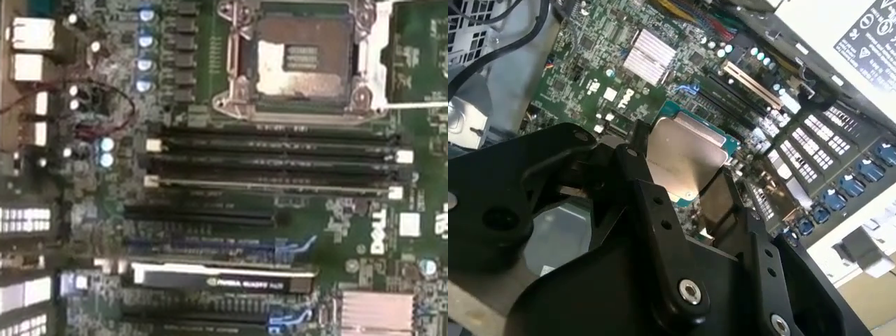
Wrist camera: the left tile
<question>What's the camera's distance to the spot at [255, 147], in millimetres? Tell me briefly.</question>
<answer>The spot at [255, 147] lies at roughly 349 millimetres from the camera.</answer>
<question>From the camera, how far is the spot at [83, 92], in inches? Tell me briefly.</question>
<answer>The camera sees the spot at [83, 92] at a depth of 14.5 inches.</answer>
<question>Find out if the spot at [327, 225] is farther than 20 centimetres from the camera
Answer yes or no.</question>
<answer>Yes</answer>
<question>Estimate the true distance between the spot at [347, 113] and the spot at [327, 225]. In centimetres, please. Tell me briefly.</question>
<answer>The distance separating the spot at [347, 113] and the spot at [327, 225] is roughly 6.7 centimetres.</answer>
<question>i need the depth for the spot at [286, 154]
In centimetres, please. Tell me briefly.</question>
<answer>The distance from the camera to the spot at [286, 154] is 34.3 centimetres.</answer>
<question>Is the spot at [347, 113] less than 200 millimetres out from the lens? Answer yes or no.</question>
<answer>No</answer>
